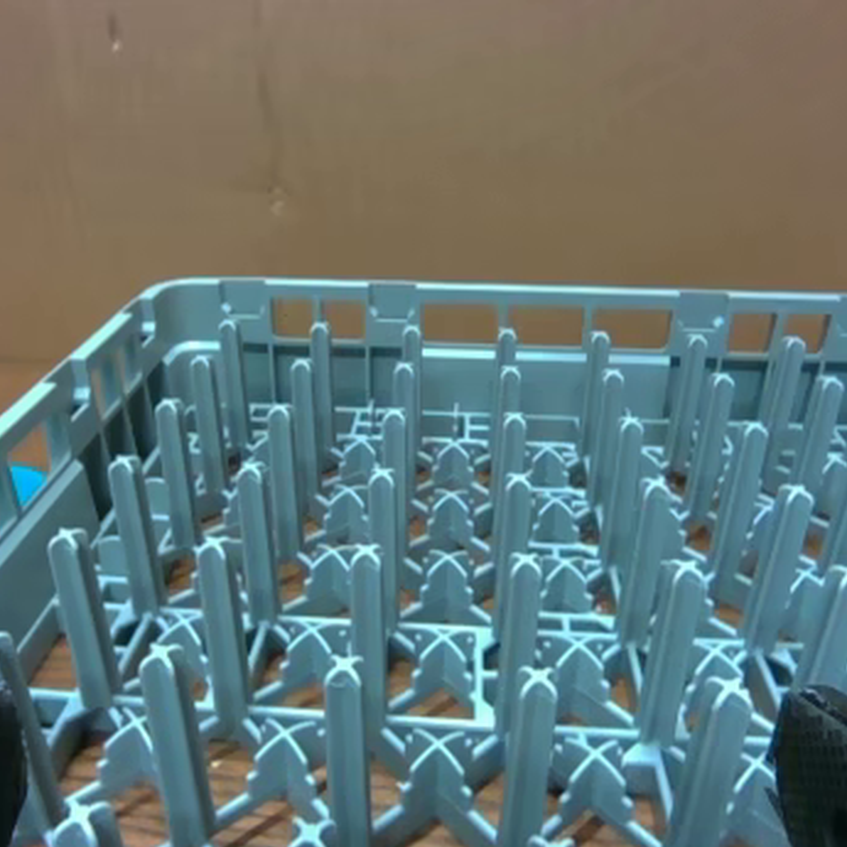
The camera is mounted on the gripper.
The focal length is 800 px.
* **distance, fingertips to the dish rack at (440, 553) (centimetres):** 28
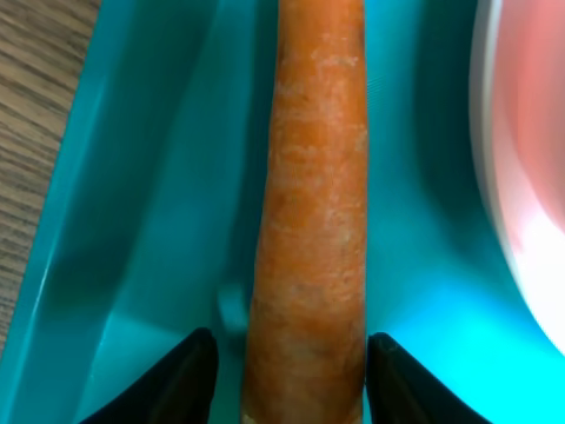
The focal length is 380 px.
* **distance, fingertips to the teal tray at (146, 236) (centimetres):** 4
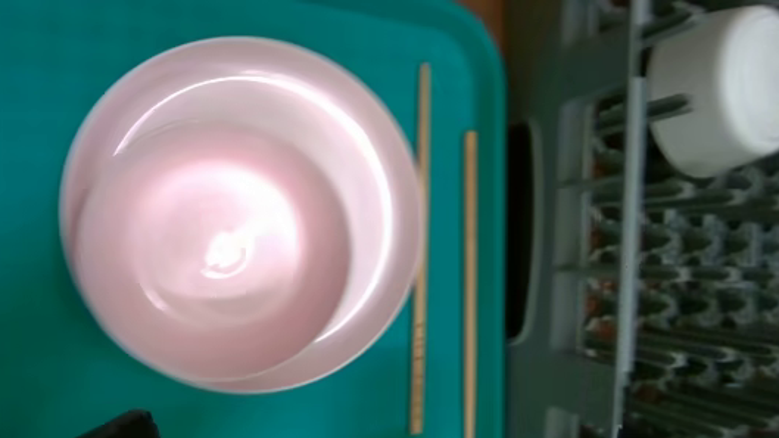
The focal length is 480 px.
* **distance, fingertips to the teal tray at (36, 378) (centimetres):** 22
